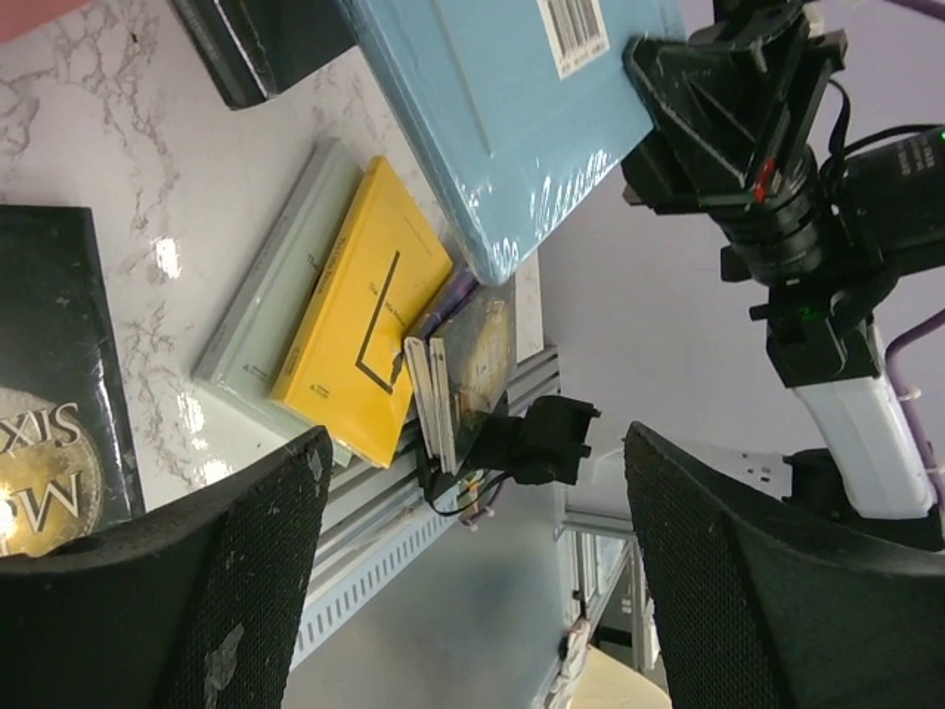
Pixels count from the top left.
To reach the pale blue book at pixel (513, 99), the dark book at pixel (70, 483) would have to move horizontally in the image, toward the right.
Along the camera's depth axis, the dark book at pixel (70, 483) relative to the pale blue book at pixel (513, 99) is farther.
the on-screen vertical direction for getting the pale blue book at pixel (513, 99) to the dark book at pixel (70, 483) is down
